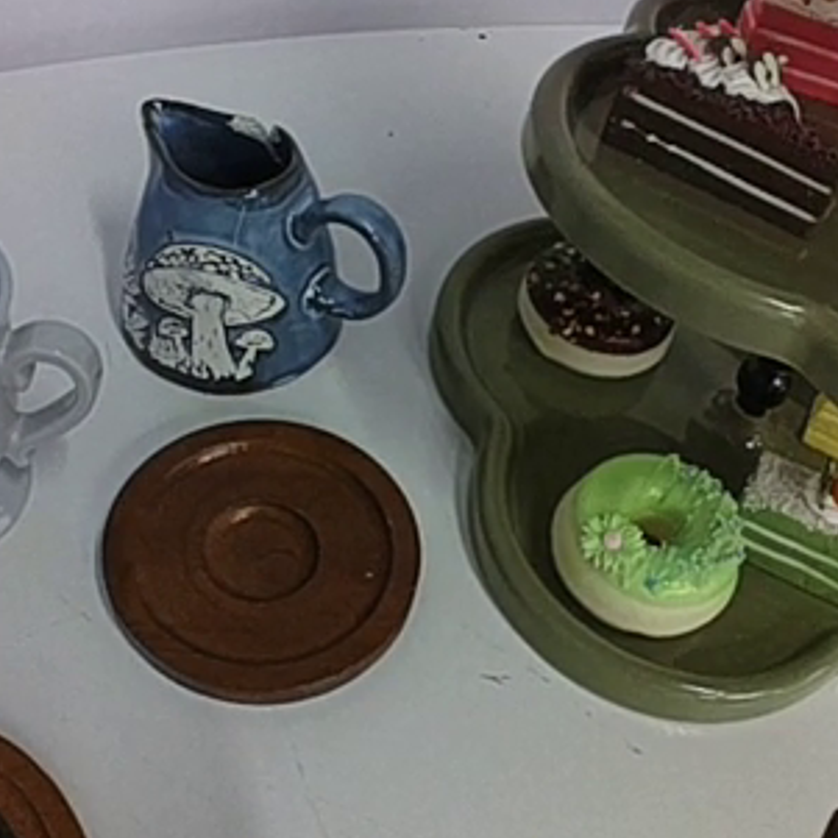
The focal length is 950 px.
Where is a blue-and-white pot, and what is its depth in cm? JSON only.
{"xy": [221, 251], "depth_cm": 33.6}
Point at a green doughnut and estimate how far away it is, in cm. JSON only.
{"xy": [650, 541], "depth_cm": 32.1}
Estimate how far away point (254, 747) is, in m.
0.279
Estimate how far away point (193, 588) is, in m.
0.306
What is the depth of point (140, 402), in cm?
36.6
